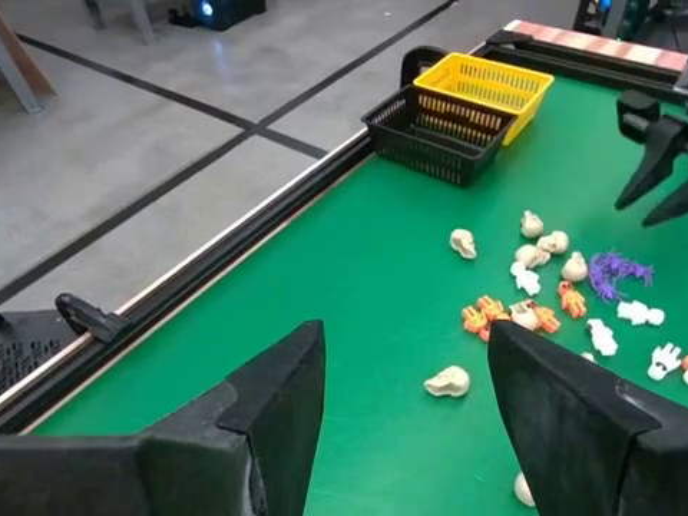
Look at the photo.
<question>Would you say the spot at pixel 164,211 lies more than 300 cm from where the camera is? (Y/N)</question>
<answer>N.</answer>
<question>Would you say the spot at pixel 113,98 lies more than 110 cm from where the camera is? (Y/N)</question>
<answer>Y.</answer>
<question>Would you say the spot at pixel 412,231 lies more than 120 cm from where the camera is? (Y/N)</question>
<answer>N.</answer>
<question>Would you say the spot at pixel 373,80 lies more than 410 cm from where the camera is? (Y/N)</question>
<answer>N.</answer>
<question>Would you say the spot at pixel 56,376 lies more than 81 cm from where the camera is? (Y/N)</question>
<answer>N.</answer>
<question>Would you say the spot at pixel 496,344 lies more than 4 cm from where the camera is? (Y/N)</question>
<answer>Y.</answer>
